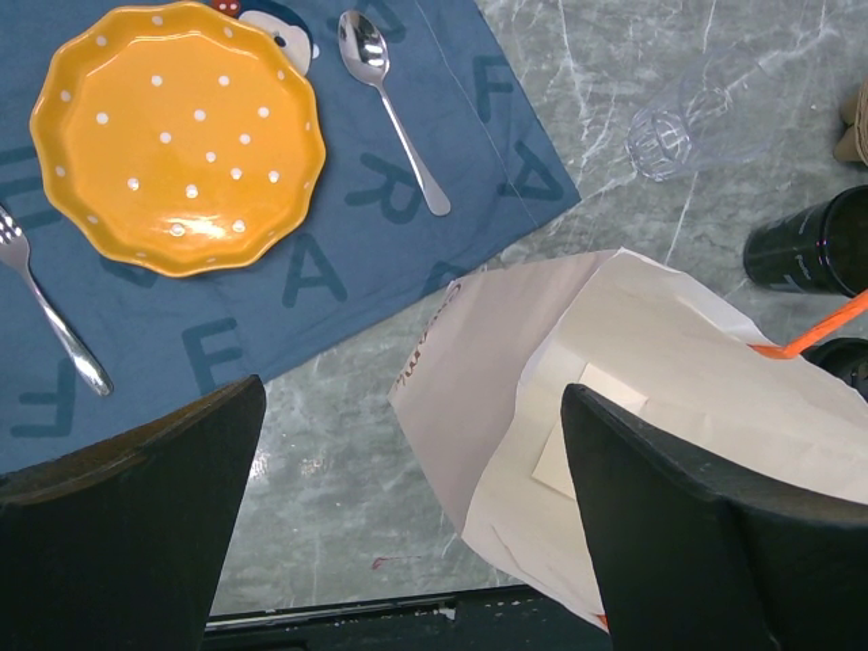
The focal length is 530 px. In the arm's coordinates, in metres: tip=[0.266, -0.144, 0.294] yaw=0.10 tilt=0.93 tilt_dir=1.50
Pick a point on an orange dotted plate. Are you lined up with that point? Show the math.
Orange dotted plate: at (176, 128)
Spot straight below the gripper: (346, 361)
Gap right in the picture ≈ -0.128 m
Gap up in the picture ≈ 0.173 m
Picture right, in the arm's axes = (cos(yaw), sin(yaw)) = (cos(0.10), sin(0.10)) = (0.995, 0.100)
Picture up, in the arm's axes = (-sin(yaw), cos(yaw)) = (-0.100, 0.995)
Move = gap right × picture right + gap up × picture up = -0.128 × (0.995, 0.100) + 0.173 × (-0.100, 0.995) = (-0.145, 0.159) m
New position = tip + move = (0.266, -0.144) + (-0.145, 0.159) = (0.121, 0.015) m
Length of the move = √((-0.145)² + 0.159²) = 0.215 m
Lined up (within 0.02 m)? 0.215 ≥ 0.02, so no
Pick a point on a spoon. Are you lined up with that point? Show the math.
Spoon: at (362, 44)
Spot straight below the gripper: (346, 361)
Gap right in the picture ≈ 0.007 m
Gap up in the picture ≈ 0.246 m
Picture right, in the arm's axes = (cos(yaw), sin(yaw)) = (cos(0.10), sin(0.10)) = (0.995, 0.100)
Picture up, in the arm's axes = (-sin(yaw), cos(yaw)) = (-0.100, 0.995)
Move = gap right × picture right + gap up × picture up = 0.007 × (0.995, 0.100) + 0.246 × (-0.100, 0.995) = (-0.018, 0.245) m
New position = tip + move = (0.266, -0.144) + (-0.018, 0.245) = (0.248, 0.101) m
Length of the move = √((-0.018)² + 0.245²) = 0.246 m
Lined up (within 0.02 m)? 0.246 ≥ 0.02, so no
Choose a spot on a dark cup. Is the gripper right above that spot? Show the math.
Dark cup: at (811, 251)
Spot straight below the gripper: (346, 361)
Gap right in the picture ≈ 0.352 m
Gap up in the picture ≈ 0.090 m
Picture right, in the arm's axes = (cos(yaw), sin(yaw)) = (cos(0.10), sin(0.10)) = (0.995, 0.100)
Picture up, in the arm's axes = (-sin(yaw), cos(yaw)) = (-0.100, 0.995)
Move = gap right × picture right + gap up × picture up = 0.352 × (0.995, 0.100) + 0.090 × (-0.100, 0.995) = (0.341, 0.125) m
New position = tip + move = (0.266, -0.144) + (0.341, 0.125) = (0.607, -0.019) m
Length of the move = √(0.341² + 0.125²) = 0.363 m
Lined up (within 0.02 m)? 0.363 ≥ 0.02, so no
